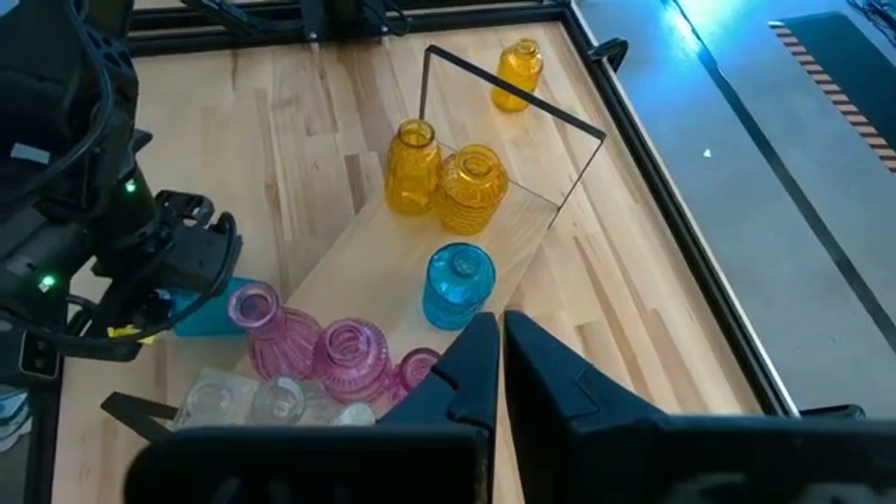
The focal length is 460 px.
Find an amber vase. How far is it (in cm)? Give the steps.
Position in the image: (473, 182)
Edges: (439, 174), (498, 203)
Span in the image = sqrt((498 - 439)^2 + (203 - 174)^2) = 66 px
Actual span ≈ 6.7 cm
Depth = focal length * actual span / span in the image = 460 * 6.7 / 66 = 46.7 cm
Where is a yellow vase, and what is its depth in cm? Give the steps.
Position in the image: (415, 154)
Edges: (388, 164), (439, 169)
Span in the image = sqrt((439 - 388)^2 + (169 - 164)^2) = 51 px
Actual span ≈ 5.2 cm
Depth = focal length * actual span / span in the image = 460 * 5.2 / 51 = 46.9 cm
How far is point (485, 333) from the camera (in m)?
0.089
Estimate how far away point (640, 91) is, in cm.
198.7
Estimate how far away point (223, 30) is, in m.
0.662
